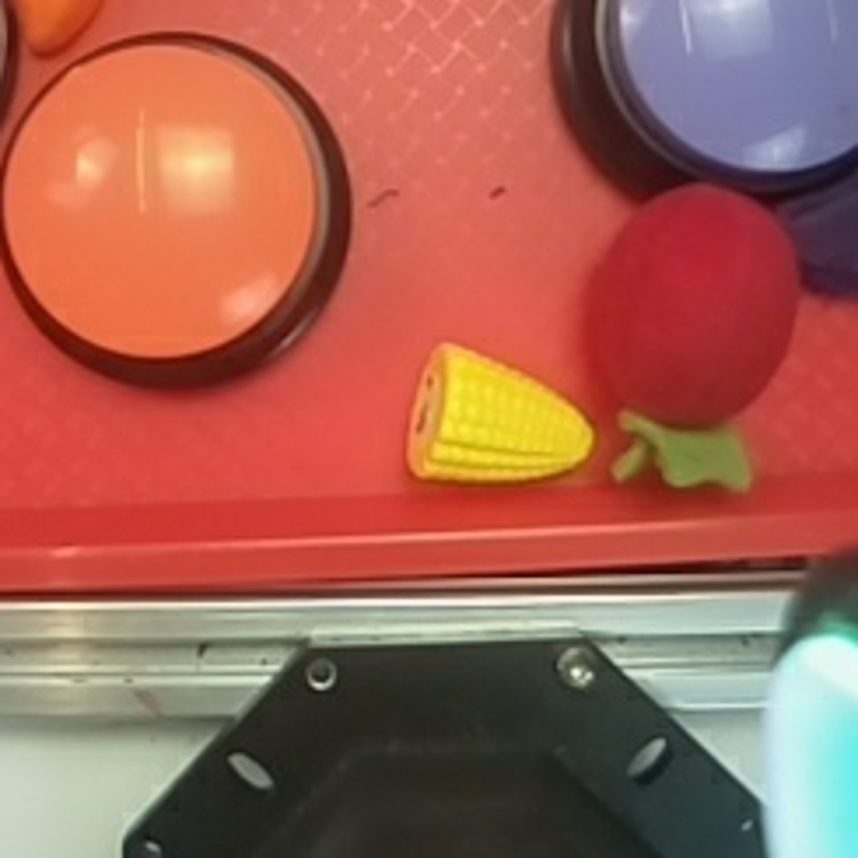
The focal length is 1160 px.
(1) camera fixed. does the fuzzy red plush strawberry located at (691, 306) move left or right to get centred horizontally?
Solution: left
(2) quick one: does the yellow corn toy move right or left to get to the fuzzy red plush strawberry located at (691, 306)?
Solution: right
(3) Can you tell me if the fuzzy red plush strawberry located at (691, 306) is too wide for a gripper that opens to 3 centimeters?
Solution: Yes.
